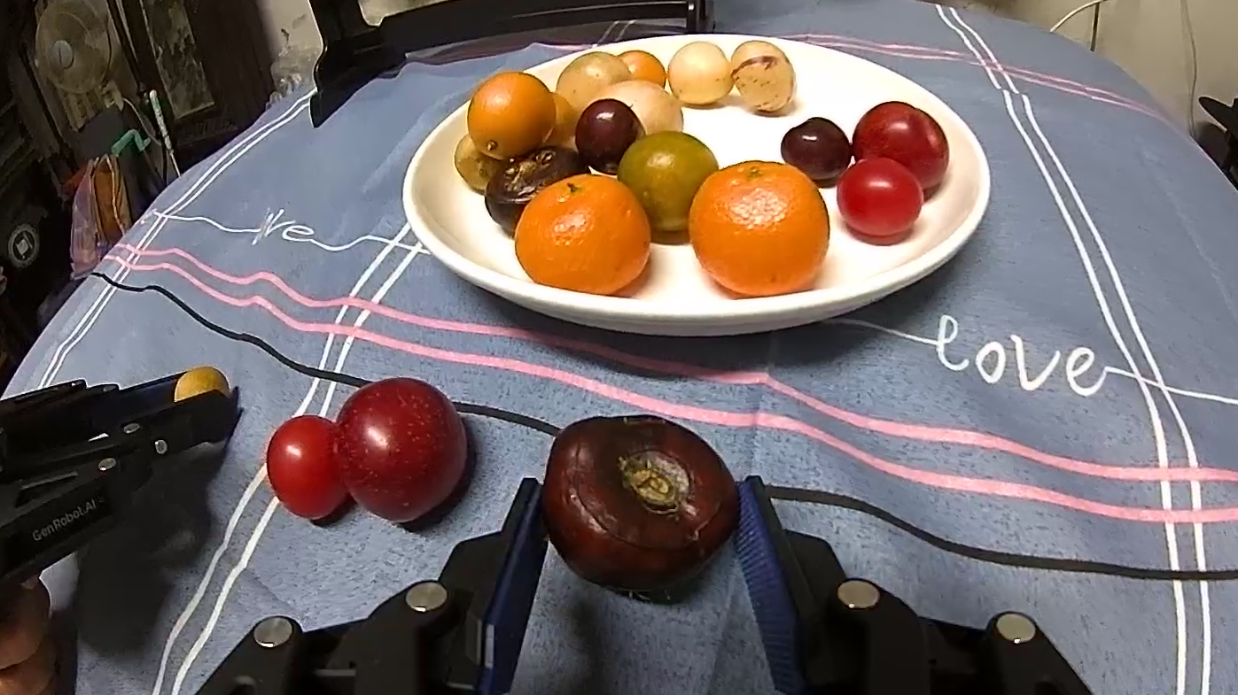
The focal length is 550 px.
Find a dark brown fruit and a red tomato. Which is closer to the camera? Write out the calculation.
Dark brown fruit: pixel (640, 497), depth ≈ 10.8 cm
Red tomato: pixel (881, 197), depth ≈ 17.8 cm
Comparison: 10.8 < 17.8
Closer to the camera: dark brown fruit
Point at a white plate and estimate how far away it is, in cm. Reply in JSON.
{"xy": [654, 313], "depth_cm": 14.0}
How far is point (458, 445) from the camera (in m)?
0.144
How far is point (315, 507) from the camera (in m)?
0.139
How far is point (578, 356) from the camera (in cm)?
17.9
